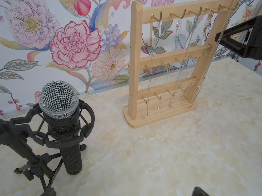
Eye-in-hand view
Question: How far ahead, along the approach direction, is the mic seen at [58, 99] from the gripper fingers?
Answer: roughly 0.108 meters

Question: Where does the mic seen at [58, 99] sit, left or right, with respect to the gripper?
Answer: left

